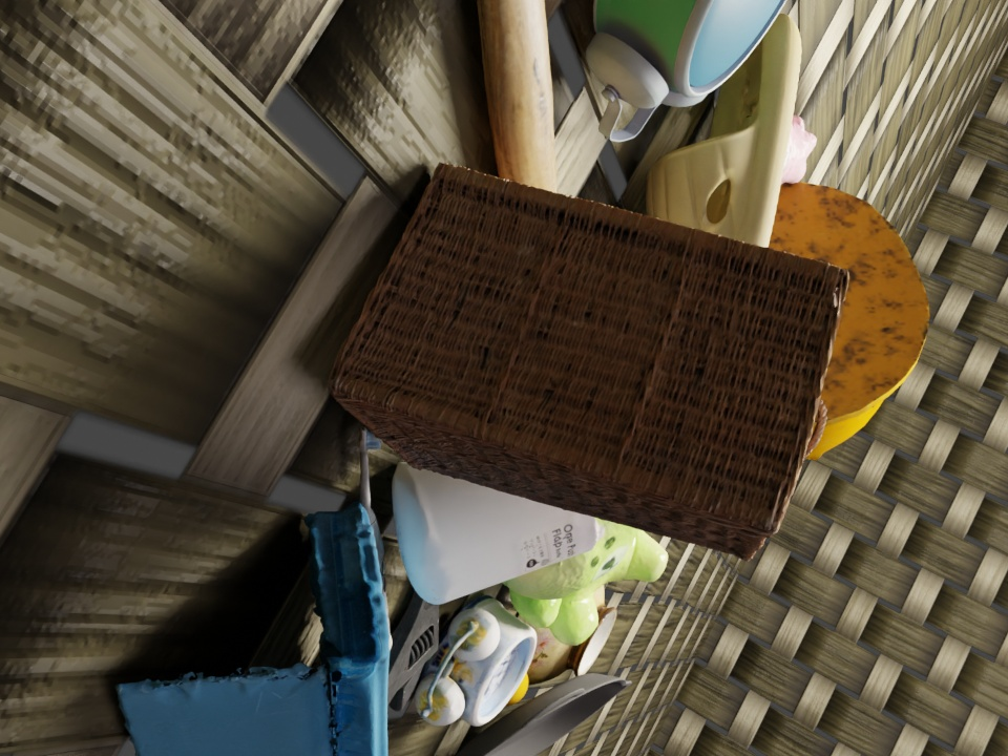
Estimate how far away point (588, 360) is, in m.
0.376
